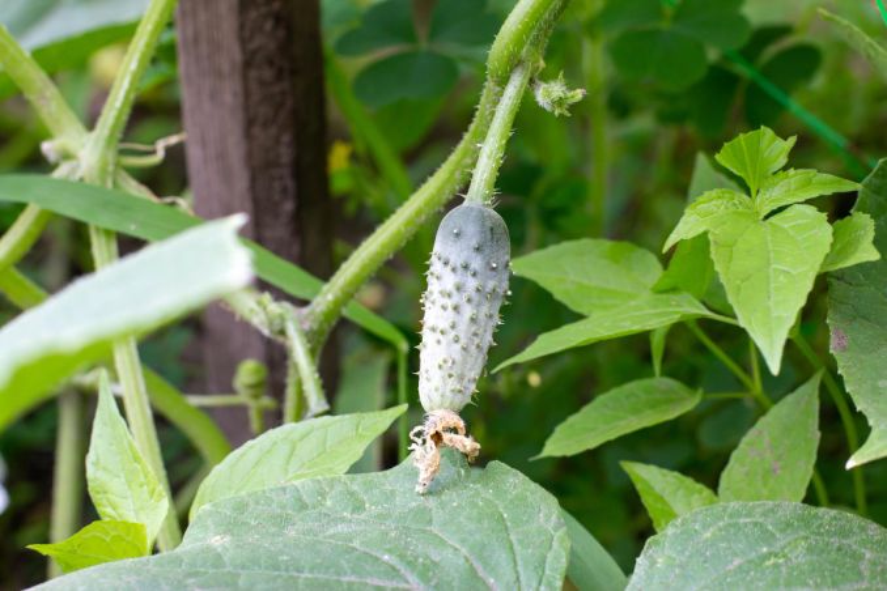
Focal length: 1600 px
The longest visible dimension of the young cucumber fruit at (461, 305) is 6.5 centimeters.
Edge to edge, the green stem at (399, 225) spans 1.1 centimeters.
The physical width of the young cucumber fruit at (461, 305) comes out to 2.4 centimeters.
Based on the photo, the length of the large green leaf at (615, 324) is estimated at 7.1 centimeters.
